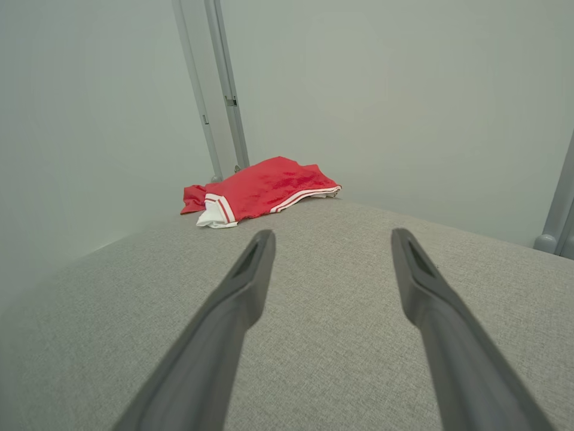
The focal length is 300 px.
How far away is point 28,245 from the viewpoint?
2.524 ft

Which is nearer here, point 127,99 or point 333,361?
point 333,361

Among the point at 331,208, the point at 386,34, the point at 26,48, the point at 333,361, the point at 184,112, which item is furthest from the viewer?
the point at 184,112

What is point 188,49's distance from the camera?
3.002ft

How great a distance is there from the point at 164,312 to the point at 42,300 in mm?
198

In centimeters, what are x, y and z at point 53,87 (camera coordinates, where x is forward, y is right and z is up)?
(72.4, -54.5, 29.9)

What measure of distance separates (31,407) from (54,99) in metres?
0.715

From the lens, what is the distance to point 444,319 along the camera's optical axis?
0.067 m

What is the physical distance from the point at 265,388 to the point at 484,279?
0.244 meters

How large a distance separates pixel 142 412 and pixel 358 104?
776 millimetres

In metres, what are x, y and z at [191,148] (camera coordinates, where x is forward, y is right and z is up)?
(0.999, -0.309, 0.221)

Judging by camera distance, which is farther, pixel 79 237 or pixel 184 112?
pixel 184 112

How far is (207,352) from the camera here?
64mm

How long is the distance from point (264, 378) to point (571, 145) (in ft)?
2.091

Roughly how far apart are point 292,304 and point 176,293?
0.141 m

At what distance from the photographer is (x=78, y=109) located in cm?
76.9

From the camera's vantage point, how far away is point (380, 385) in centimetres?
21.2

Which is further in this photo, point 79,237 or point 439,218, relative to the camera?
point 79,237

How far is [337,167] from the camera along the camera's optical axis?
856 millimetres

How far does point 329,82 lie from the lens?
761 mm

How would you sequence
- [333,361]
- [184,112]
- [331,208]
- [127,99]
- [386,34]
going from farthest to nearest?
[184,112], [127,99], [386,34], [331,208], [333,361]

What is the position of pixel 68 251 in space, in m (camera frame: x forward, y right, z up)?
(0.829, -0.576, -0.094)

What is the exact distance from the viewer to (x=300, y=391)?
0.223 m
